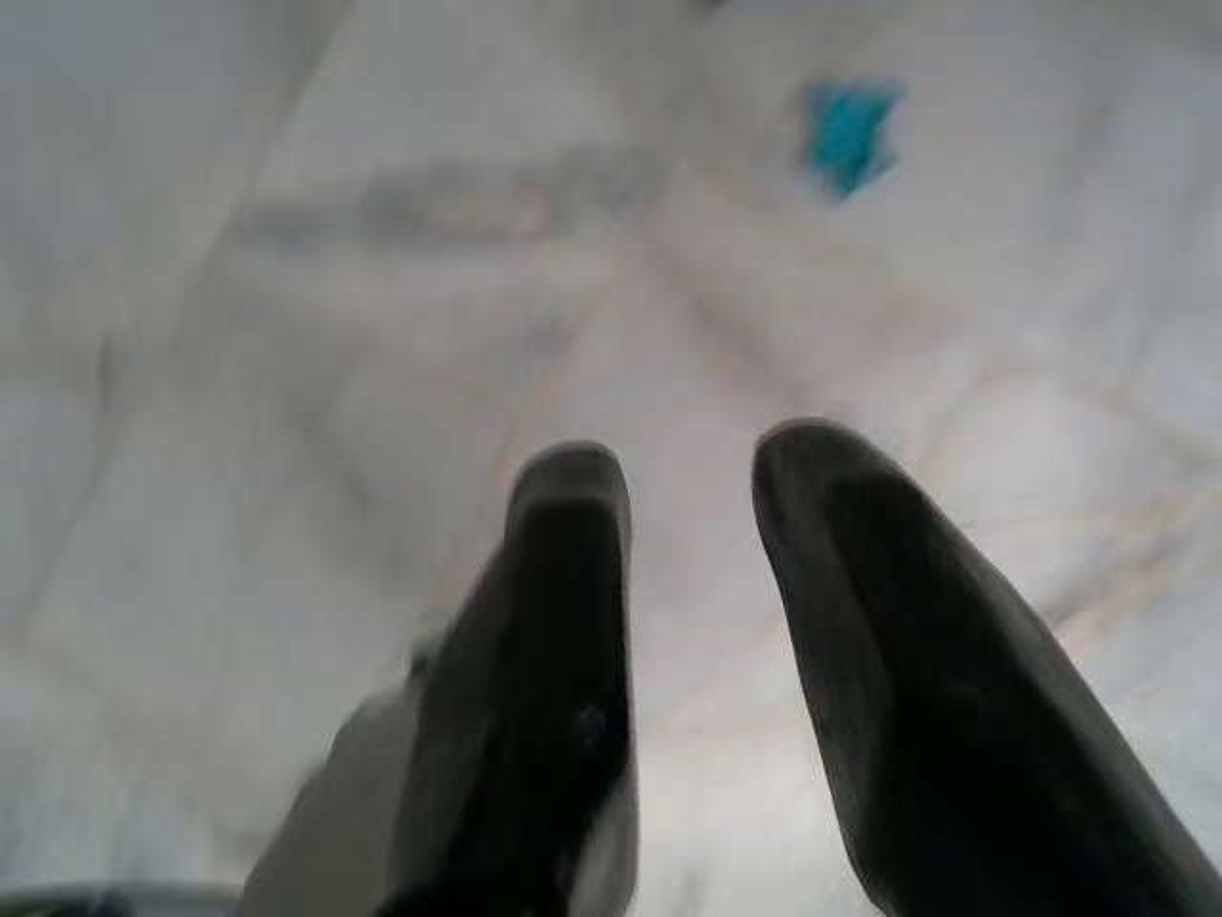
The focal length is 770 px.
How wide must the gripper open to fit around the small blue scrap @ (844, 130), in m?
0.063 m.
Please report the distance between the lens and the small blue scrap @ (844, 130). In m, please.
0.607 m.
